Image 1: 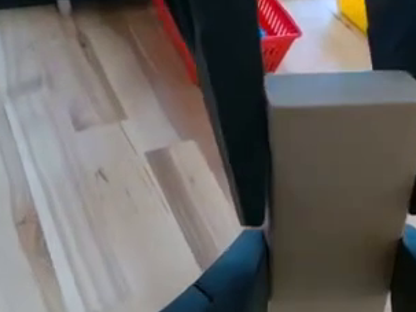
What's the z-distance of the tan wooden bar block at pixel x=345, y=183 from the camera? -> 9 cm
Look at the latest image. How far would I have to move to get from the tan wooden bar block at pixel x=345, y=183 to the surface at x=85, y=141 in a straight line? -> 32 cm
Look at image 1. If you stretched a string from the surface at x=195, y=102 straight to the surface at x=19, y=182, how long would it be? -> 16 cm
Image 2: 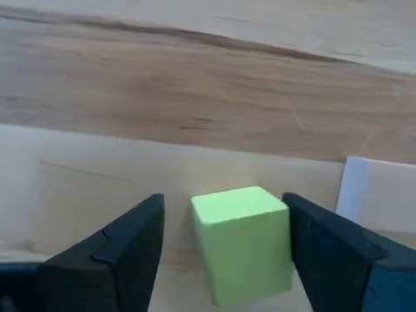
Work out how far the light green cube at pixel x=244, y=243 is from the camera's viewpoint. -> 9 cm
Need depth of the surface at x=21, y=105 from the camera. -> 10 cm
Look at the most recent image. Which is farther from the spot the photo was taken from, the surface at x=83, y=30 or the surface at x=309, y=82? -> The surface at x=309, y=82
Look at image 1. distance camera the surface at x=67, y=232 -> 33 cm
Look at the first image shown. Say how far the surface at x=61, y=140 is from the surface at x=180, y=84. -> 12 cm
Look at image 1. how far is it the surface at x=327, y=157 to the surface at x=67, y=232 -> 28 cm
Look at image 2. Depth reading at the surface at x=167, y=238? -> 12 cm
